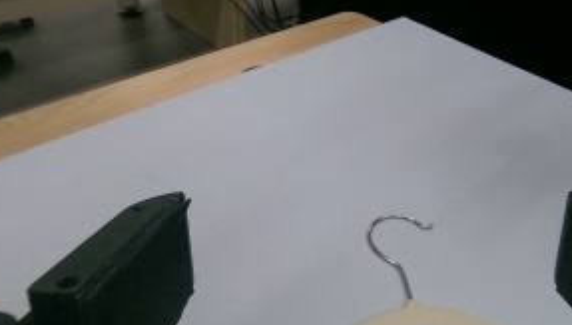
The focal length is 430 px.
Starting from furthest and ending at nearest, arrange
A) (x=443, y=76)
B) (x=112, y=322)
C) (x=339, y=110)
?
(x=443, y=76)
(x=339, y=110)
(x=112, y=322)

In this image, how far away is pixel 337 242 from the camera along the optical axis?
0.31m

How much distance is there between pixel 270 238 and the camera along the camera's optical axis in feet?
1.02

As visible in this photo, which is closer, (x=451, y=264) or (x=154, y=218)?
(x=154, y=218)

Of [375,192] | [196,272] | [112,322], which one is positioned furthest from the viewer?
[375,192]

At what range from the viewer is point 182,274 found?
9.2cm

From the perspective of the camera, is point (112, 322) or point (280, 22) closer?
point (112, 322)

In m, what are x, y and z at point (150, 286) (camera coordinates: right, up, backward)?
(-0.024, -0.022, -0.079)

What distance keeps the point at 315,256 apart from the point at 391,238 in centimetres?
5.9

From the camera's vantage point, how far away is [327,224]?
32.2 centimetres

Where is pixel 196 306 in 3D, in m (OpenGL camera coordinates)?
(-0.055, -0.089, -0.269)

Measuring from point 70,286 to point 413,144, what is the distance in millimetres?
369

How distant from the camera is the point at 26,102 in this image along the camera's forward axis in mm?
1532

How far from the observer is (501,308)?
0.27 meters

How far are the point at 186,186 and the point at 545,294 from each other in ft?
0.90

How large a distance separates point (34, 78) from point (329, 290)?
1.69 m

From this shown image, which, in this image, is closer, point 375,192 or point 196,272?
point 196,272

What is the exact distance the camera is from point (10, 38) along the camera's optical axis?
73.55 inches

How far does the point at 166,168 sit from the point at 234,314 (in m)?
0.15

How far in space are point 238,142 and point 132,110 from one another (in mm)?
139

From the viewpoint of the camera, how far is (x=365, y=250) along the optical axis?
0.30m

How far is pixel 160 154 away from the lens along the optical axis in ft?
1.25

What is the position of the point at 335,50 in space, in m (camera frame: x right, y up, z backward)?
(0.063, 0.139, -0.544)
